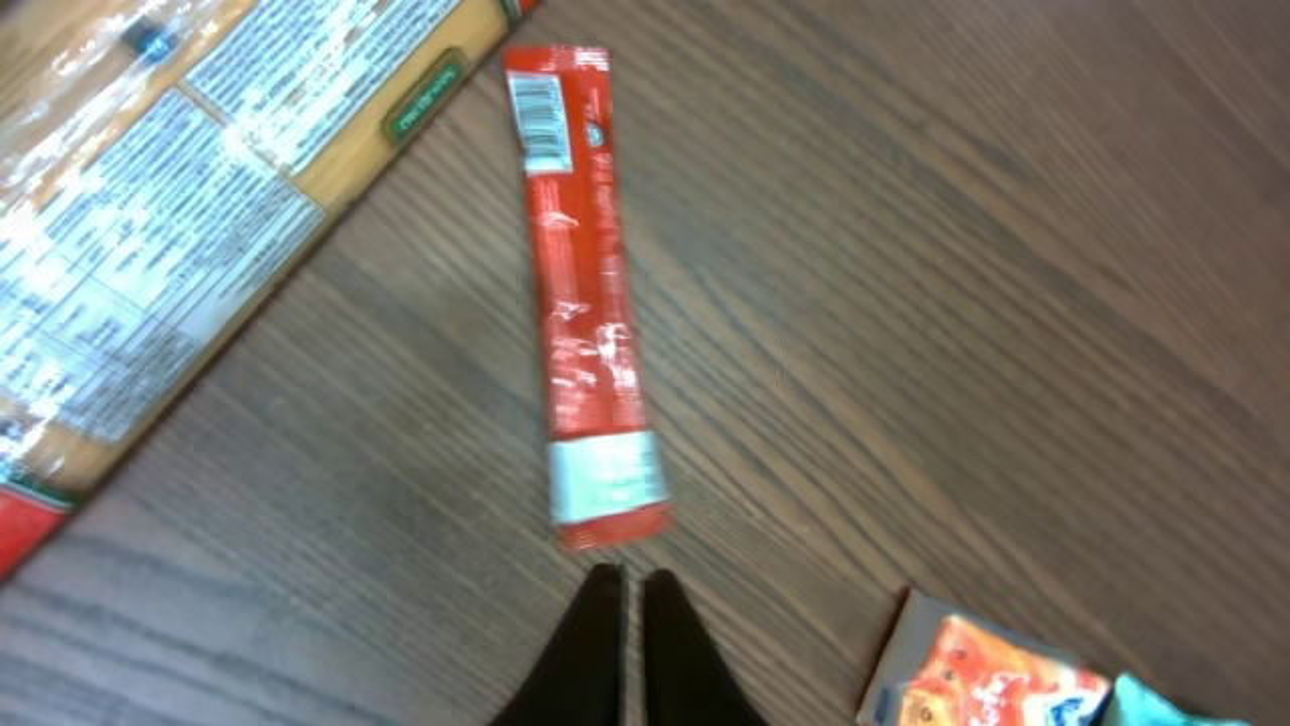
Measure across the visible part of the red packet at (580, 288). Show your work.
Physical size: about 16.2 cm
Edges: (548, 46), (614, 542)
Apparent size = sqrt((614 - 548)^2 + (542 - 46)^2) = 500 px
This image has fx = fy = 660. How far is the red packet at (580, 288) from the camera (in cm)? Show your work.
Distance = focal length * physical size / apparent size = 660 * 16.2 / 500 = 21.4 cm
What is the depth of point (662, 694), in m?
0.060
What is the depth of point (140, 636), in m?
0.184
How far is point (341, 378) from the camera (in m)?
0.197
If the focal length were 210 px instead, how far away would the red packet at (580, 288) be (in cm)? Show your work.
Distance = focal length * physical size / apparent size = 210 * 16.2 / 500 = 6.8 cm
